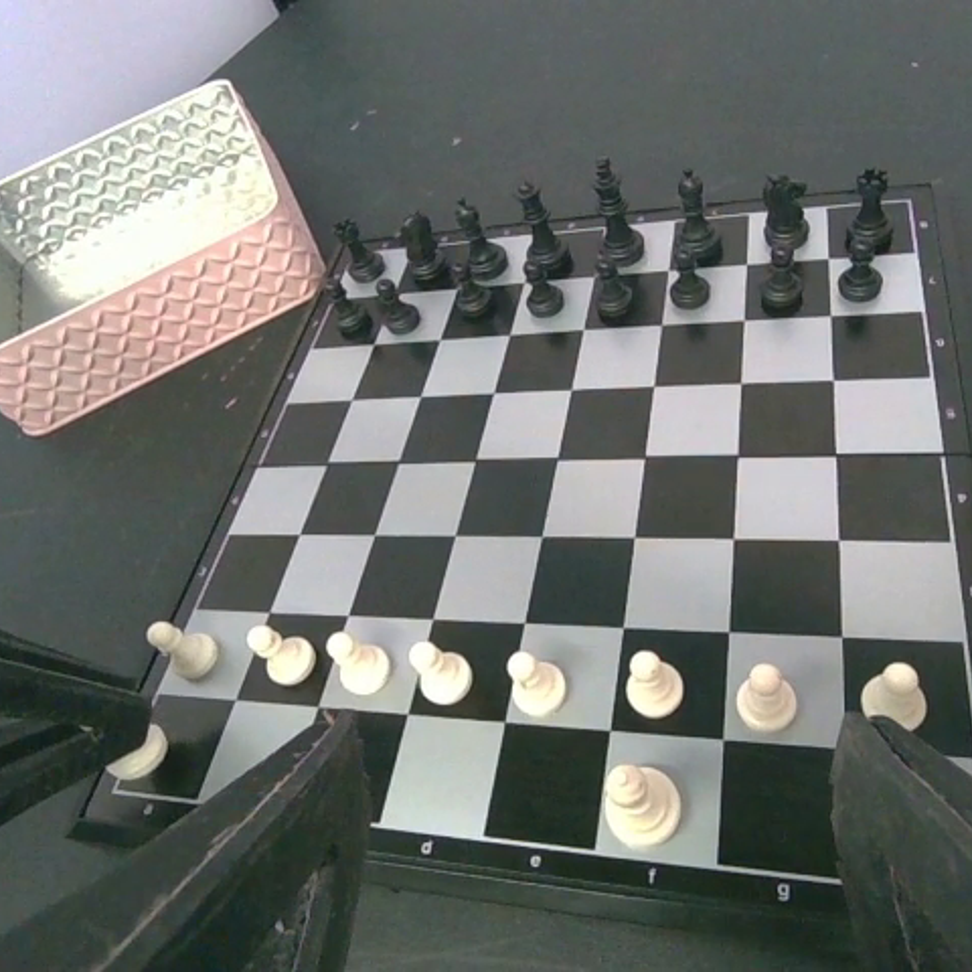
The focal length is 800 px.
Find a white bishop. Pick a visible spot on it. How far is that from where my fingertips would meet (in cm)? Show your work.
Where the fingertips would meet: pixel (600, 764), depth ≈ 9.6 cm
White bishop: pixel (640, 808), depth ≈ 19.6 cm
Forward = object depth - fingertip depth = 19.6 - 9.6 = 10.0 cm
Right of the fingertips ≈ 1.3 cm
Down from the fingertips ≈ 4.6 cm
Straight-line distance = √(forward² + right² + down²) = √(10.0² + 1.3² + 4.6²) = 11.1 cm
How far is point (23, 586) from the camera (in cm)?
33.2
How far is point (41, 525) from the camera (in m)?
0.351
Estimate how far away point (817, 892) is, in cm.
18.8
